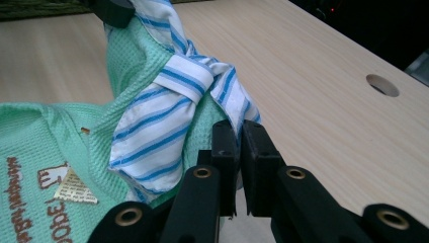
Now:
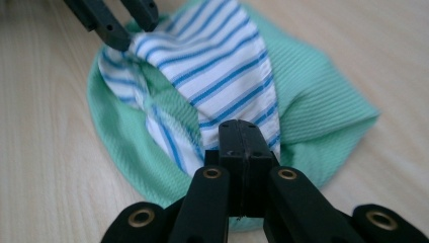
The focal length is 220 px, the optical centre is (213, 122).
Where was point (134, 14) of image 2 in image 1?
moved
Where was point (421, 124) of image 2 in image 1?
hidden
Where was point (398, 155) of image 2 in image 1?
hidden
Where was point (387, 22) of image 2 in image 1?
[273, 108]
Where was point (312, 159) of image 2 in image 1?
hidden
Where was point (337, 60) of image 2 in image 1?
hidden
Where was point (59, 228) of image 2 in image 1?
out of view
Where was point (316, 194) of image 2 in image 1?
on the gripper
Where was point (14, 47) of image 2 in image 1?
out of view
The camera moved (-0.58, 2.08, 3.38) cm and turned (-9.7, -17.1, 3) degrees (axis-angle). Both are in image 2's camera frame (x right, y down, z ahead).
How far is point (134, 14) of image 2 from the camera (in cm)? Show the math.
Same point in image 1: it moved, so can't triangulate
Depth by eye ≈ 13.9 cm
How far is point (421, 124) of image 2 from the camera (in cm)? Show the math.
Same point in image 1: hidden, so can't triangulate
Depth by eye ≈ 13.3 cm
